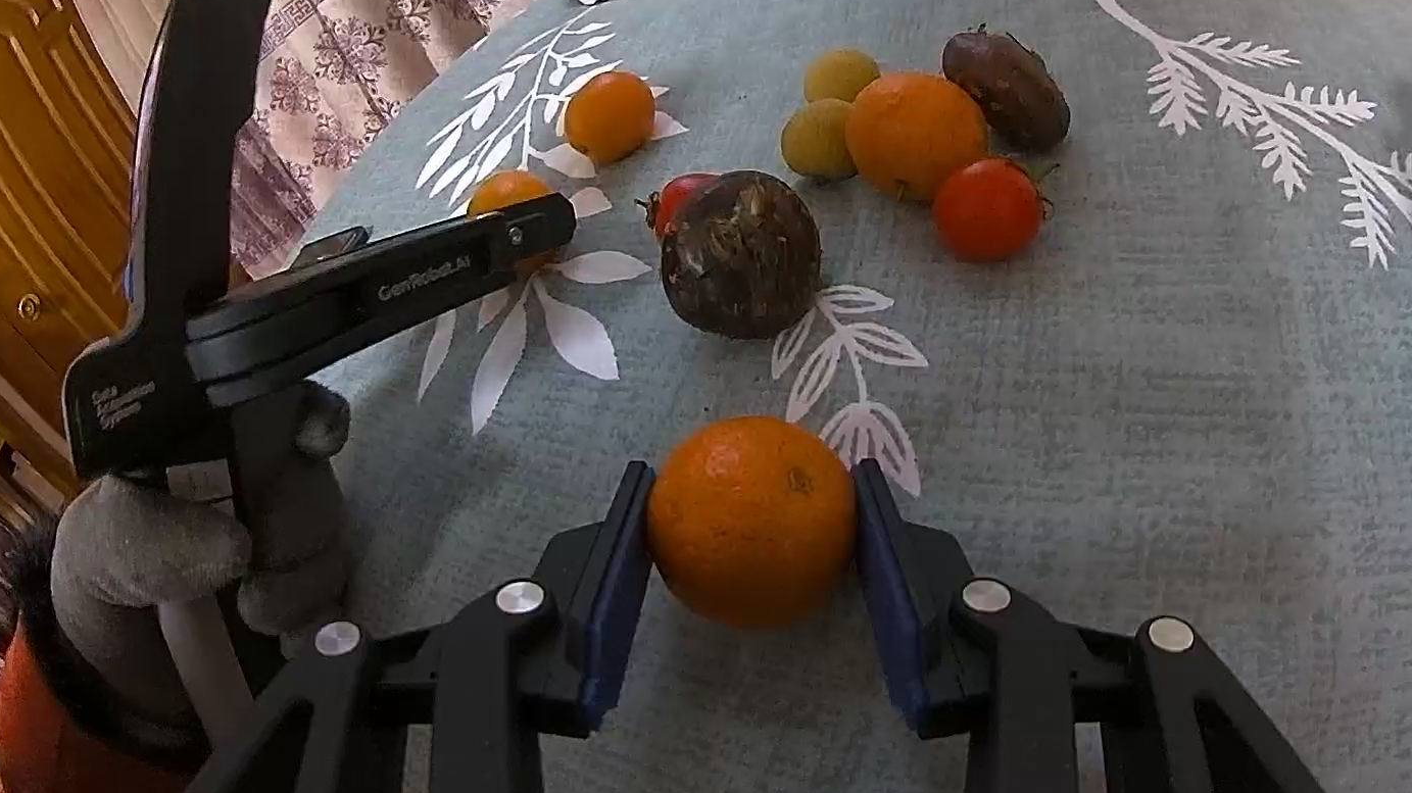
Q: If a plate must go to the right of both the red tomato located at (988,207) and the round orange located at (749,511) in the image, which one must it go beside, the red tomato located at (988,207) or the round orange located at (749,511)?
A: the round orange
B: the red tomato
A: B: the red tomato
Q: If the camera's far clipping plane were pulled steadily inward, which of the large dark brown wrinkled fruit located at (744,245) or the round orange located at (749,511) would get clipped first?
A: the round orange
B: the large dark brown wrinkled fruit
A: B: the large dark brown wrinkled fruit
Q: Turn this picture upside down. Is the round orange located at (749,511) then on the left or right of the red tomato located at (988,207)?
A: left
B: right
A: B: right
